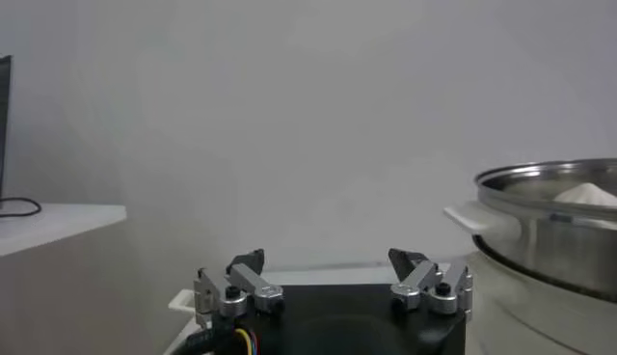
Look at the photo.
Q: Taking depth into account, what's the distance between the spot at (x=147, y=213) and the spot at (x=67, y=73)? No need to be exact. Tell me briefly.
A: Somewhere around 34 cm.
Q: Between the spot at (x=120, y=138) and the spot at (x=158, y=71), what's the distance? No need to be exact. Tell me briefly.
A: The distance is about 17 cm.
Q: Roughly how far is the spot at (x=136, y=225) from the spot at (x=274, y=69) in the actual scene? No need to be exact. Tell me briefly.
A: Approximately 47 cm.
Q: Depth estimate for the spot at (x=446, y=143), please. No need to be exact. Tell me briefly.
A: Looks like 63 cm.
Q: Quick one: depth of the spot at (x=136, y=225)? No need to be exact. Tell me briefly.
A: I'd say 72 cm.
